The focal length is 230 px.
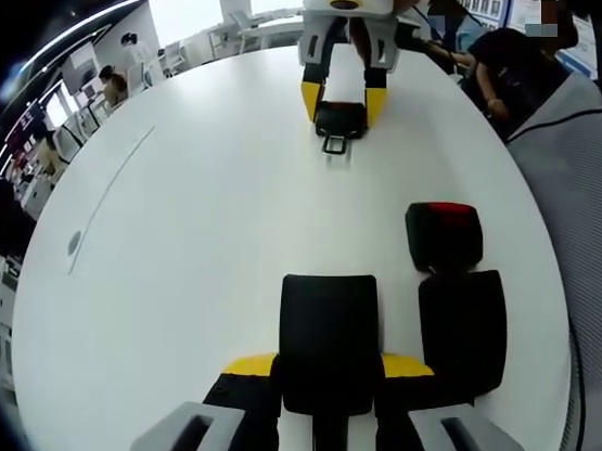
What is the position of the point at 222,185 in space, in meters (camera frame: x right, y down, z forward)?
(-0.076, -0.039, 0.214)

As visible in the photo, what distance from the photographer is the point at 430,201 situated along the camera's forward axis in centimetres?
17.7

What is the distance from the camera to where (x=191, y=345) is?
0.137m

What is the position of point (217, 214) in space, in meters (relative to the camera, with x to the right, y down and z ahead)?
(-0.074, -0.011, 0.195)

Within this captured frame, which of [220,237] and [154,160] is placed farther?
[154,160]

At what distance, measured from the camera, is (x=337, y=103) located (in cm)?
22.8

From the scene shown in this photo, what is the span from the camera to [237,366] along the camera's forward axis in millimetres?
86

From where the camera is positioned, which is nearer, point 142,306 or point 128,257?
point 142,306

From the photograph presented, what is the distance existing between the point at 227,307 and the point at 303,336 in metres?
0.071

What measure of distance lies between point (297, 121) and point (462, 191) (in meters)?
0.197

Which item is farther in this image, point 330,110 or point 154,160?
point 154,160

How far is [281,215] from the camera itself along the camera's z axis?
185mm

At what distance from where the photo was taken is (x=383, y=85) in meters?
0.197

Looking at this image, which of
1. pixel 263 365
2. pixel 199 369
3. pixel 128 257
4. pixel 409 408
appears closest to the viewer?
pixel 409 408

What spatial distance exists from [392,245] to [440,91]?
0.334 m

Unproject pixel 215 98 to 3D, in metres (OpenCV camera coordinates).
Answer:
(-0.157, -0.228, 0.348)

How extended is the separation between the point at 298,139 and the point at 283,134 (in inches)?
0.83

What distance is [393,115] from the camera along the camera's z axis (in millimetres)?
252

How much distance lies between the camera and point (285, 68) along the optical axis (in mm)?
388

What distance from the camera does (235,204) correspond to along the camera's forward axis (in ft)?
0.650

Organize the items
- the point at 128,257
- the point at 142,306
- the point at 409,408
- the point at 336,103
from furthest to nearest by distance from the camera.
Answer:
the point at 336,103, the point at 128,257, the point at 142,306, the point at 409,408

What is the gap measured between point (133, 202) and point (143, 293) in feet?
0.418

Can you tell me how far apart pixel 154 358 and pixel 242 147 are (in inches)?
8.74
